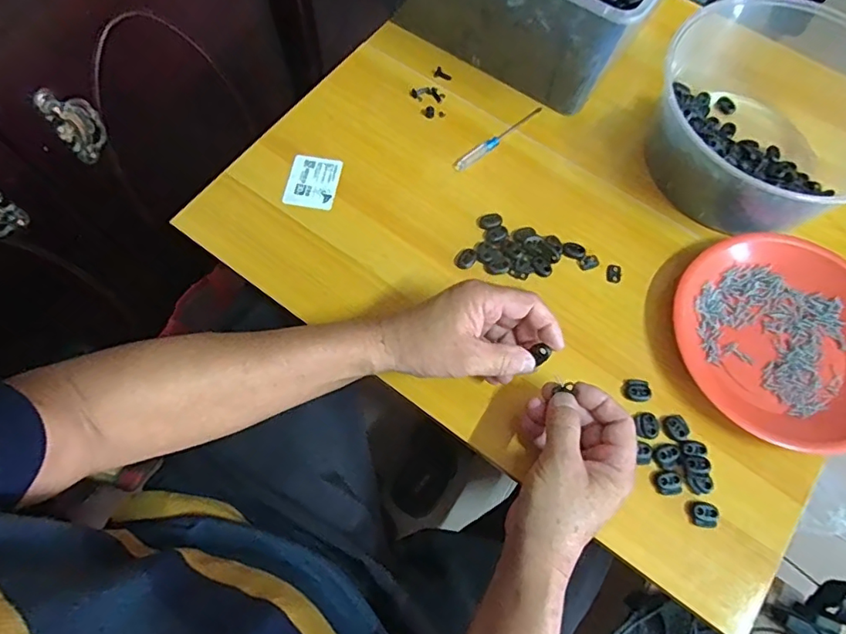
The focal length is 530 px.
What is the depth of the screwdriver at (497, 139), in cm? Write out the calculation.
Edges: (455, 169), (541, 107)
Physical size across the line of sight: about 11.0 cm
Apparent size = sqrt((541 - 455)^2 + (169 - 107)^2) = 106 px
Depth = focal length * physical size / apparent size = 530 * 11.0 / 106 = 55.0 cm
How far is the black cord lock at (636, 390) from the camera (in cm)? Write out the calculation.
Edges: (621, 390), (651, 390)
Physical size across the line of sight: about 2.6 cm
Apparent size = 651 - 621 = 30 px
Depth = focal length * physical size / apparent size = 530 * 2.6 / 30 = 45.9 cm
